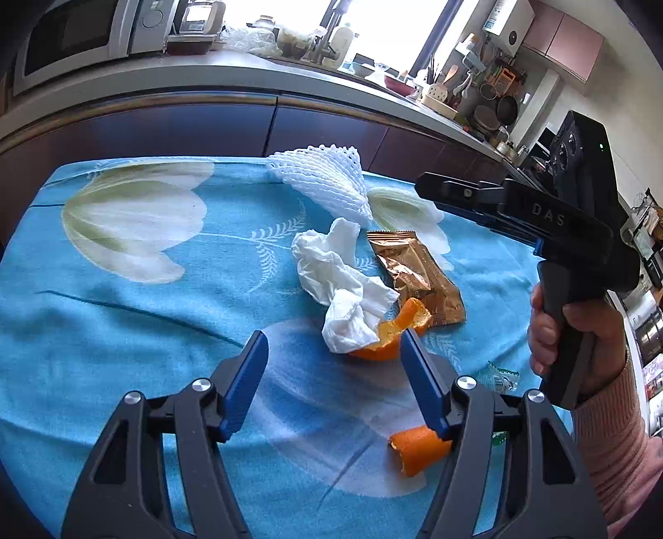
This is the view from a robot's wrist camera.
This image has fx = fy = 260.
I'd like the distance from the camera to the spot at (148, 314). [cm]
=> 12.4 centimeters.
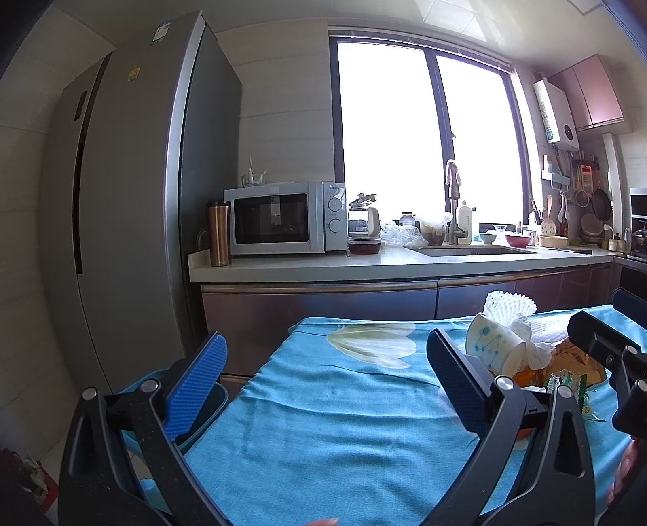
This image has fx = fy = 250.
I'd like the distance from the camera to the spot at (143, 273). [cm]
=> 58.6 centimeters.
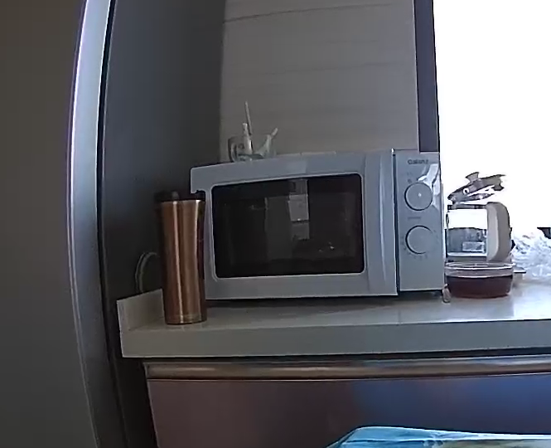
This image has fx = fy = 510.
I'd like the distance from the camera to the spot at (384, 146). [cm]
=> 122.2 centimeters.
